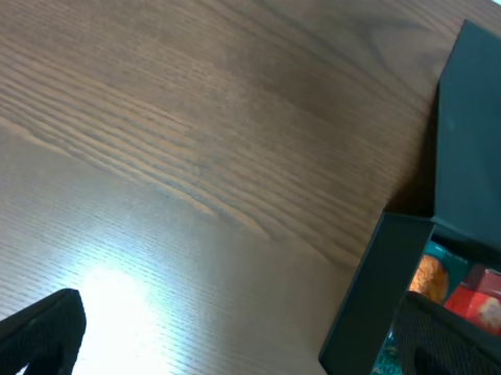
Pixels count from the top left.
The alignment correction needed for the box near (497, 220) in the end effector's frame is 251 millimetres right and 97 millimetres down.
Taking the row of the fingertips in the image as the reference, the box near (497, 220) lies above it.
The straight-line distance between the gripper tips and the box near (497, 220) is 338 millimetres.
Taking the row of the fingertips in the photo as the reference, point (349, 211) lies above it.
